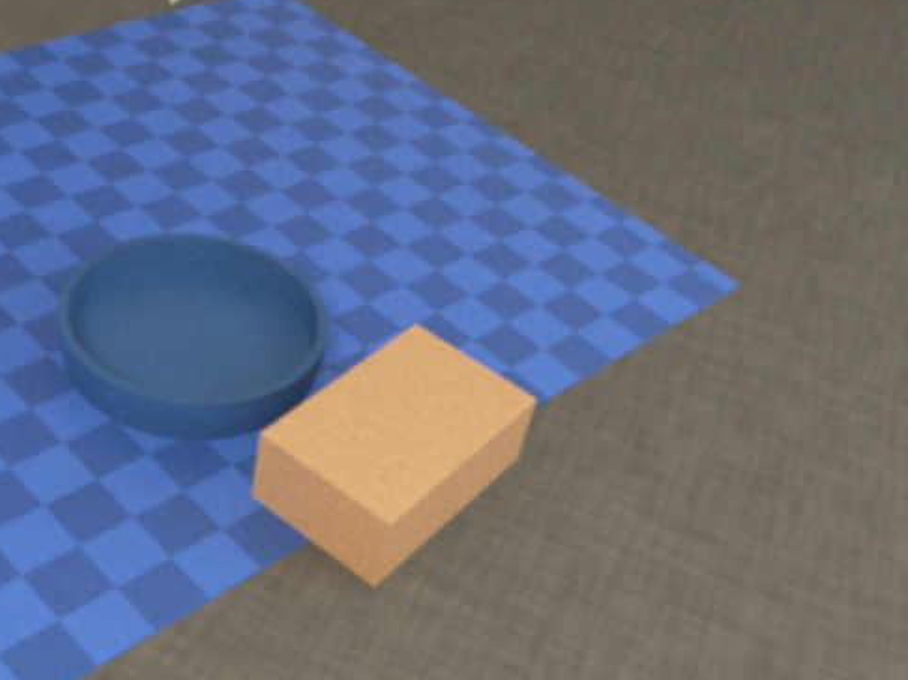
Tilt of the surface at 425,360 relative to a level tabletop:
0°
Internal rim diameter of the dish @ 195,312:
9.8 centimeters
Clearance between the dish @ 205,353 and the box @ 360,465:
1.8 centimeters
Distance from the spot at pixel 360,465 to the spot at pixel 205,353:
10.4 centimeters
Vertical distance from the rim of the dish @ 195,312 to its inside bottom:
1.5 centimeters
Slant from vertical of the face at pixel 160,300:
90°
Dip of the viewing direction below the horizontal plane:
38°
